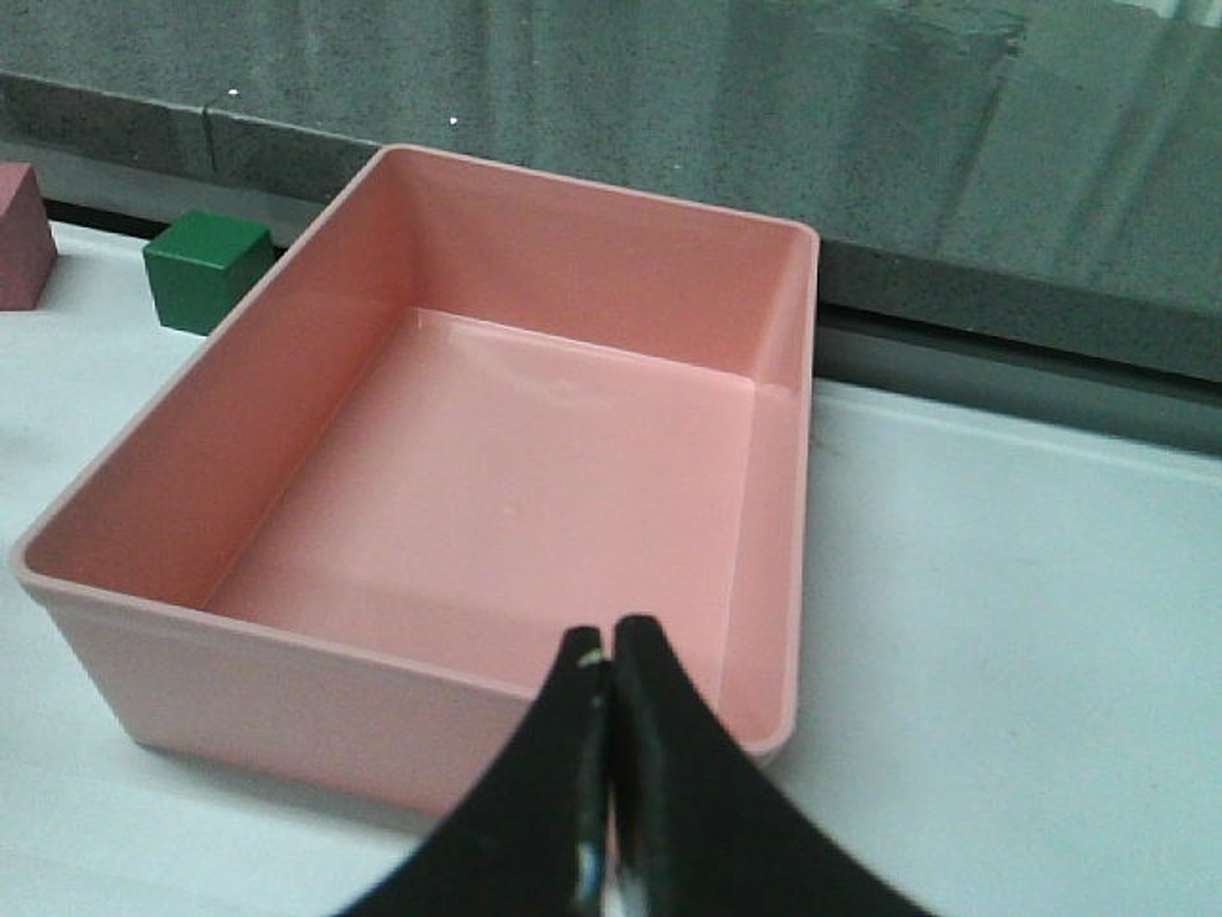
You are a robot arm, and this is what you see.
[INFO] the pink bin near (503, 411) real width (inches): 9.4
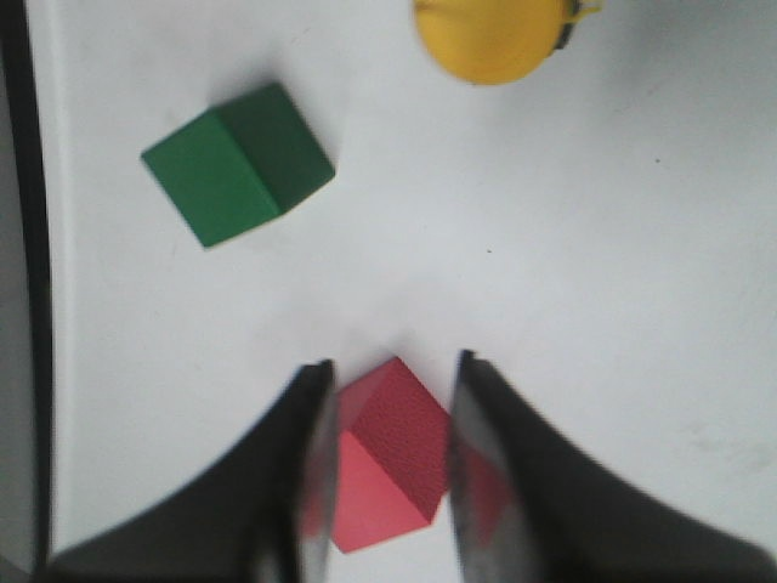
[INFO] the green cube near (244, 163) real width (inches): 2.4
